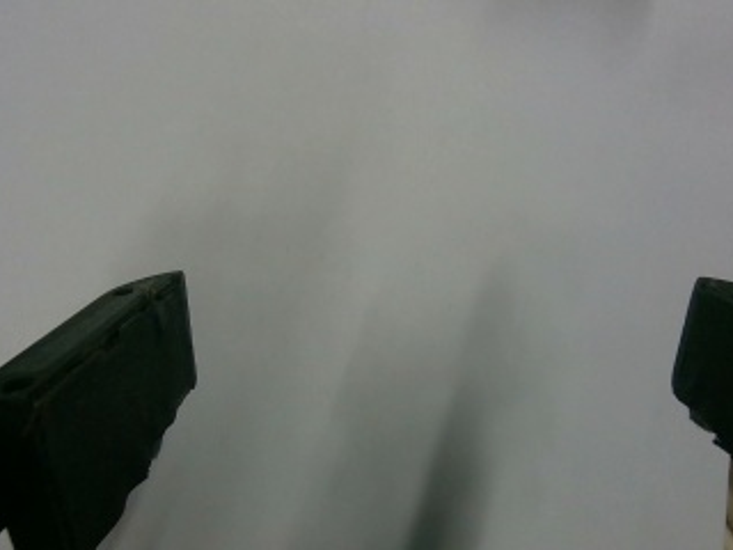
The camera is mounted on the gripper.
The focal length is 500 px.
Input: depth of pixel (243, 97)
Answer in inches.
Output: about 7.4 in
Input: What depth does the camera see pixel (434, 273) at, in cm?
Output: about 16.6 cm
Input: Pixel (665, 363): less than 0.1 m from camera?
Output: nope
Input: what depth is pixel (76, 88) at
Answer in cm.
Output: about 18.8 cm
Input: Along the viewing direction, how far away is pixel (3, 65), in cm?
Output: about 19.0 cm
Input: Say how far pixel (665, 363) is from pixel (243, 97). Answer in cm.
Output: about 17.5 cm
